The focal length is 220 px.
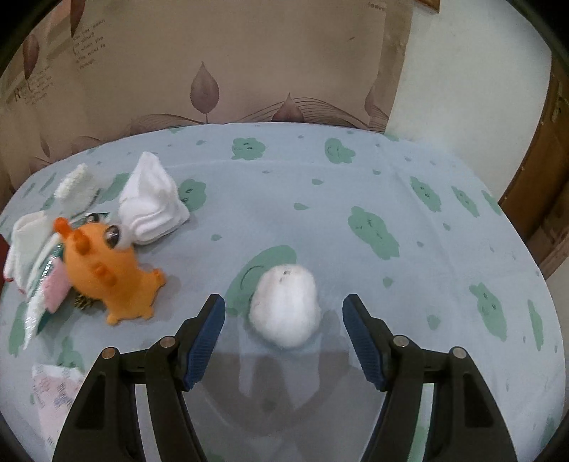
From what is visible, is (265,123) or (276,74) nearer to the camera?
(276,74)

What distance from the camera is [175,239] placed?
0.166m

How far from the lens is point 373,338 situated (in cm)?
7.5

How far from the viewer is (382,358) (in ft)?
0.214

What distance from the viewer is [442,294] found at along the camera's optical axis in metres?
0.142

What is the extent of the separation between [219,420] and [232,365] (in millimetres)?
36

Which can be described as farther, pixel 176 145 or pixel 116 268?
pixel 176 145

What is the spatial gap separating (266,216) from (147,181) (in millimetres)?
107

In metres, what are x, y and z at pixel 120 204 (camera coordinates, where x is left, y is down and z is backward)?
(0.151, -0.034, -0.160)

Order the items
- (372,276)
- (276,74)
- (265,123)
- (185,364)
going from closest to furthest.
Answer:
(185,364)
(372,276)
(276,74)
(265,123)

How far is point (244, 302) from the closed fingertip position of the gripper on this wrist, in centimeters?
2.7

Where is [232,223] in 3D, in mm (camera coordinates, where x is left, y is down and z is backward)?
(43, -15, -181)

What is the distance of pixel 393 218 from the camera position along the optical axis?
198 mm

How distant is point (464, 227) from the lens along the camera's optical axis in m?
0.201

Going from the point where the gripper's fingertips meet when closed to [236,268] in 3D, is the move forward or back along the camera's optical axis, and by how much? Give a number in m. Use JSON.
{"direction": "forward", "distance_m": 0.023}

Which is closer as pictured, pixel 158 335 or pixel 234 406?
pixel 234 406

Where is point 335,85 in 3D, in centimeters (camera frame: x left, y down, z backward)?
(-8.1, -24.1, -27.2)

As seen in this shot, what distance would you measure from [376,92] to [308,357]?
0.373m

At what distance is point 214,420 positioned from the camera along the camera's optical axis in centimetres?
8.5

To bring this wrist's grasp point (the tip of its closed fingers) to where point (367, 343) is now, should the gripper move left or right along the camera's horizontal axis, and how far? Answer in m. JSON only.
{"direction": "right", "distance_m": 0.033}

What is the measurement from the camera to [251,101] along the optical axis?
30.2 cm

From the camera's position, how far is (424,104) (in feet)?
0.925

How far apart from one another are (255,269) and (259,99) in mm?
288

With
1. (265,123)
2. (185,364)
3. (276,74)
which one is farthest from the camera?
(265,123)

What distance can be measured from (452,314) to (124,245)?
0.751 ft

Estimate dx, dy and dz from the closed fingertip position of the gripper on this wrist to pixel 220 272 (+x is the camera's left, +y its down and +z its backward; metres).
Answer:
(0.046, -0.014, -0.020)

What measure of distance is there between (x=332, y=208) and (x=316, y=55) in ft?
0.794
